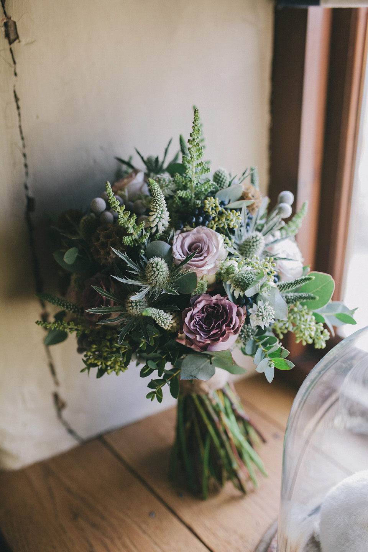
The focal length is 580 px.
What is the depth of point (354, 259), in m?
0.795
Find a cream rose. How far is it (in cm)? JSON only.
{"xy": [202, 248], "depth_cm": 54.6}
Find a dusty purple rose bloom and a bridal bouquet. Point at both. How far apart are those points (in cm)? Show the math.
Dusty purple rose bloom: pixel (211, 323), depth ≈ 53.4 cm
Bridal bouquet: pixel (188, 297), depth ≈ 56.7 cm
Offset across the image ≈ 3.1 cm
Depth offset = 56.7 − 53.4 = 3.3 cm
Distance = √(offset across the image² + depth offset²) = √(3.1² + 3.3²) = 4.5 cm
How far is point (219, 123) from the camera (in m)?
0.772
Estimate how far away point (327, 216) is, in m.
0.820
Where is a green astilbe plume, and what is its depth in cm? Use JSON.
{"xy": [194, 154], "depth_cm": 56.7}
